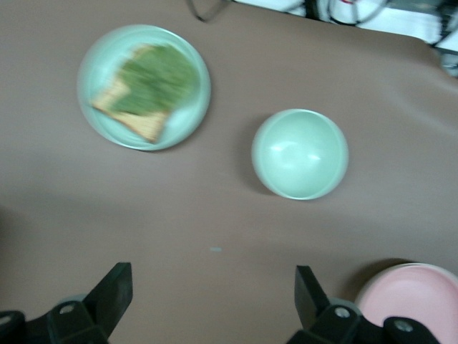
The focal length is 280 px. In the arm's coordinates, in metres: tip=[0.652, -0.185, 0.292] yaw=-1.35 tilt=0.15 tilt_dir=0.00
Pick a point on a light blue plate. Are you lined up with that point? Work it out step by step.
Light blue plate: pixel (113, 48)
Going straight down, the gripper lands at: (220, 222)
Offset right in the picture ≈ -0.170 m
Offset up in the picture ≈ 0.290 m
Picture right, in the arm's axes = (cos(yaw), sin(yaw)) = (cos(-1.35), sin(-1.35)) = (0.219, -0.976)
Picture up, in the arm's axes = (-sin(yaw), cos(yaw)) = (0.976, 0.219)
Move = offset right × picture right + offset up × picture up = -0.170 × (0.219, -0.976) + 0.290 × (0.976, 0.219) = (0.246, 0.229) m
Target = tip + move = (0.652, -0.185) + (0.246, 0.229) = (0.898, 0.044) m
Length of the move = √(0.246² + 0.229²) = 0.336 m
Lined up (within 0.02 m)? 0.336 ≥ 0.02, so no
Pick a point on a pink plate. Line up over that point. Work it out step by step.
Pink plate: pixel (418, 292)
Going straight down, the gripper lands at: (220, 222)
Offset right in the picture ≈ 0.319 m
Offset up in the picture ≈ -0.118 m
Picture right, in the arm's axes = (cos(yaw), sin(yaw)) = (cos(-1.35), sin(-1.35)) = (0.219, -0.976)
Picture up, in the arm's axes = (-sin(yaw), cos(yaw)) = (0.976, 0.219)
Move = offset right × picture right + offset up × picture up = 0.319 × (0.219, -0.976) + (-0.118) × (0.976, 0.219) = (-0.045, -0.337) m
Target = tip + move = (0.652, -0.185) + (-0.045, -0.337) = (0.607, -0.522) m
Length of the move = √((-0.045)² + (-0.337)²) = 0.340 m
Lined up already (within 0.02 m)? 0.340 ≥ 0.02, so no
